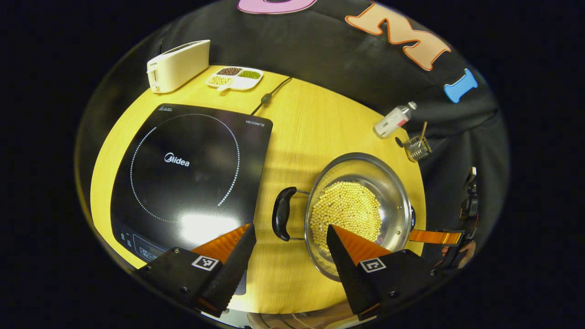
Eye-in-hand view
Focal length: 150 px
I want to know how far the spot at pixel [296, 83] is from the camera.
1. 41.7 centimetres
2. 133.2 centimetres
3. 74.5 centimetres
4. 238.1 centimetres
1

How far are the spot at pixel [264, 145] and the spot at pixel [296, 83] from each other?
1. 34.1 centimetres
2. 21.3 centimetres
1

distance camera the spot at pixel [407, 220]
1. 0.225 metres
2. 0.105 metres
1

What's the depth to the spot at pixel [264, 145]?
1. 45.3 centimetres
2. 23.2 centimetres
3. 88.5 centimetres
2

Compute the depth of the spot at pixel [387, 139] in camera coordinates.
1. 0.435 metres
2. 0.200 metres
1

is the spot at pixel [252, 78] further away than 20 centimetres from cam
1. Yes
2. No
1

